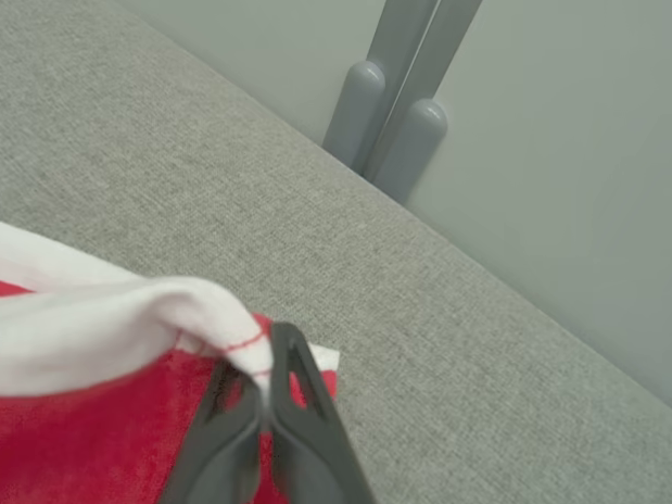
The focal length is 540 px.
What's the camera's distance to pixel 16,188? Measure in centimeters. 16.9
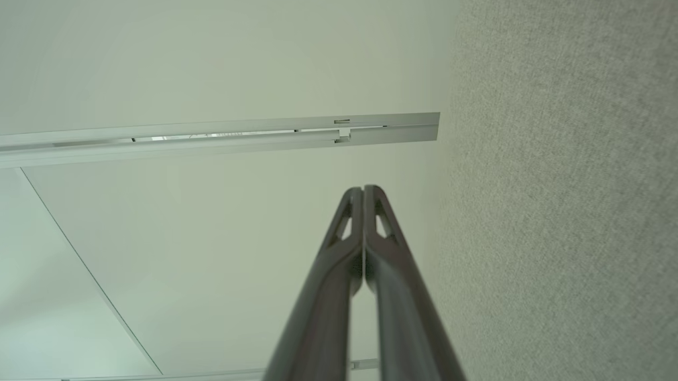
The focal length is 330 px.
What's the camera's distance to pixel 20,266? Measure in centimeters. 90.7
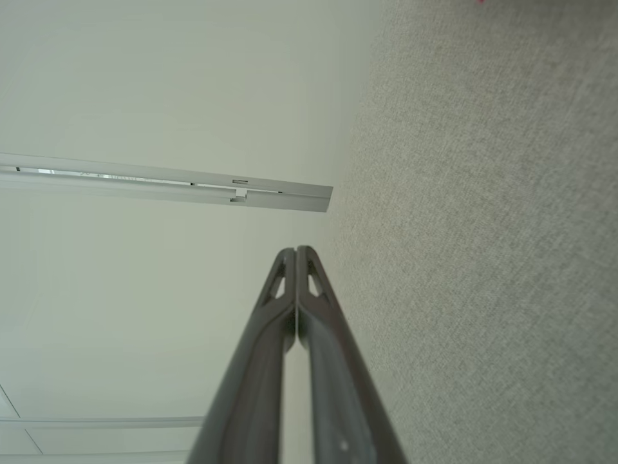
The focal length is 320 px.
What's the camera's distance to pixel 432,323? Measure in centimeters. 19.8
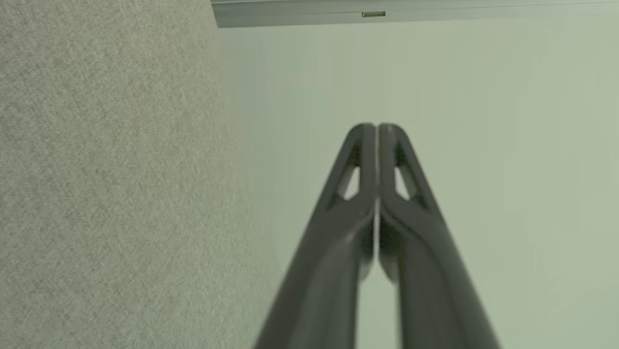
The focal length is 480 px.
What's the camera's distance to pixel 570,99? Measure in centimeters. 72.4
